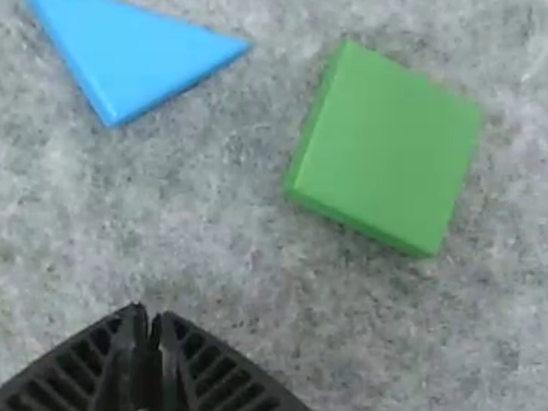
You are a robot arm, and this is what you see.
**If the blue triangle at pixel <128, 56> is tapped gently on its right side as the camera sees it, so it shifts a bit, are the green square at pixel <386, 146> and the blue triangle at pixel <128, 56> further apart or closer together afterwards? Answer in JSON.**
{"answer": "further apart"}

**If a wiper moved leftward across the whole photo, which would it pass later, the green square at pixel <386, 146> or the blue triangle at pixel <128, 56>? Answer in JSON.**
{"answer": "the blue triangle"}

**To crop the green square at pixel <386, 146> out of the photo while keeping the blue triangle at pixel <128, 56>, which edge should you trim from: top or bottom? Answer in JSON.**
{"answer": "bottom"}

